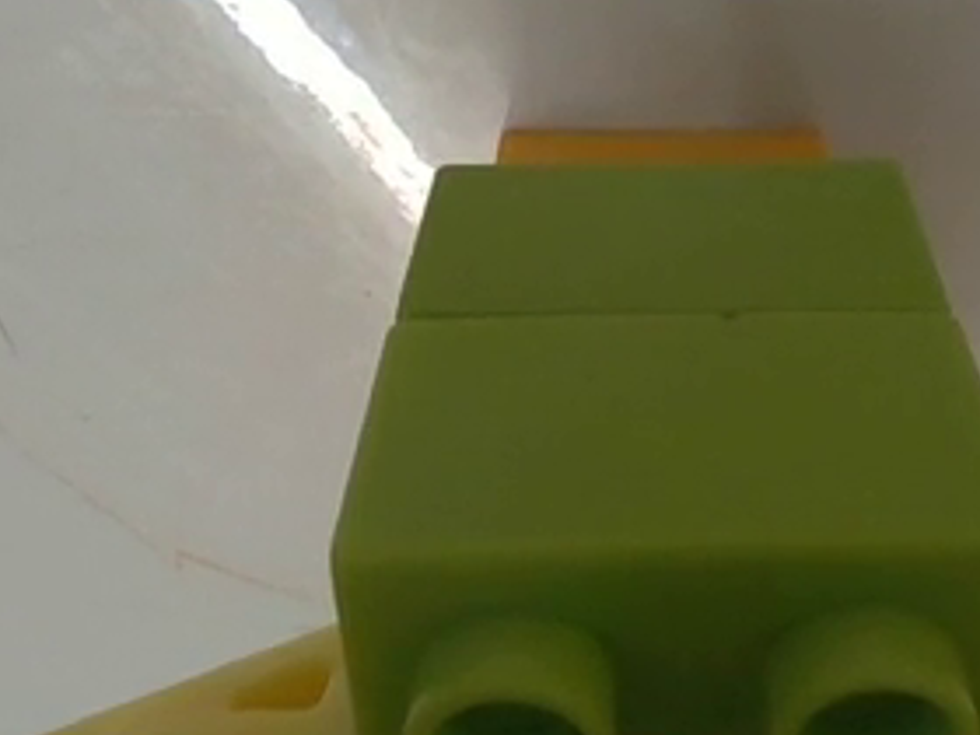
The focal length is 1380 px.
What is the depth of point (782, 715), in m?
0.065
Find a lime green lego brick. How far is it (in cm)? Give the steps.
Location: (519, 236)
Edges: (417, 242), (921, 235)
Span in the image = √((921 - 417)² + (242 - 235)²) = 504 px
Physical span ≈ 3.3 cm
Distance from the camera = focal length · physical span / span in the image = 1380 · 3.3 / 504 = 9.0 cm
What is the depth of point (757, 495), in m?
0.068
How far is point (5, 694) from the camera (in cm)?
16.8
